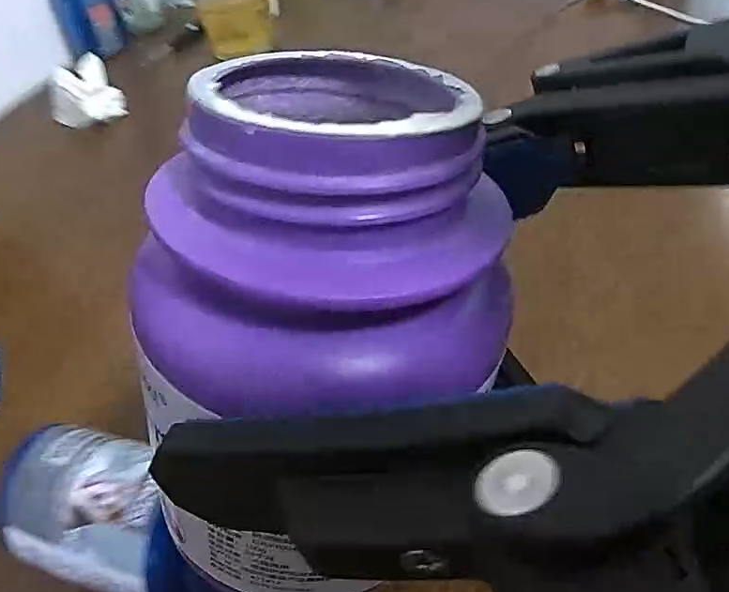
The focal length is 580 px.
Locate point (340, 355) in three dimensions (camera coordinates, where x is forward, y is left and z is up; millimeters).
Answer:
(72, 3, -7)

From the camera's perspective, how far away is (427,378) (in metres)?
0.076

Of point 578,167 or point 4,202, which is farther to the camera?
point 4,202

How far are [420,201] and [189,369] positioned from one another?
0.121 ft

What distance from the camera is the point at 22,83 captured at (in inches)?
19.43

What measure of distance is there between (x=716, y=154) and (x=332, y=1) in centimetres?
56.6

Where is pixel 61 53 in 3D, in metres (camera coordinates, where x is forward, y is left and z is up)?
(0.522, 0.324, 0.257)

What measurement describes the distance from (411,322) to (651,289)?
0.264m

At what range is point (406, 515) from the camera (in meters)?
0.056

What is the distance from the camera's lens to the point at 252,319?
2.86 inches

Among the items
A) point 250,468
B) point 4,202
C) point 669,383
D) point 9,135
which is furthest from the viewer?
point 9,135

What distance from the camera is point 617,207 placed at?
33.3 centimetres

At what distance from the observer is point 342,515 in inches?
2.30

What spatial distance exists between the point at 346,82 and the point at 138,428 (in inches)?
8.59

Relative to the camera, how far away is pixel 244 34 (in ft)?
1.588

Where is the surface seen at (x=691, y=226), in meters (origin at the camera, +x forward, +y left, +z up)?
(0.316, -0.205, 0.030)

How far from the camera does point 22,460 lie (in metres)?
0.179

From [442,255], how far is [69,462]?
0.544 feet

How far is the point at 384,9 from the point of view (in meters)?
0.543

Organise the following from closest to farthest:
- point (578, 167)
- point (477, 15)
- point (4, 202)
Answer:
1. point (578, 167)
2. point (4, 202)
3. point (477, 15)

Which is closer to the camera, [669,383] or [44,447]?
[44,447]

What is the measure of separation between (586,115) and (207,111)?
0.074 m

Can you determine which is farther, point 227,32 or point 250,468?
point 227,32
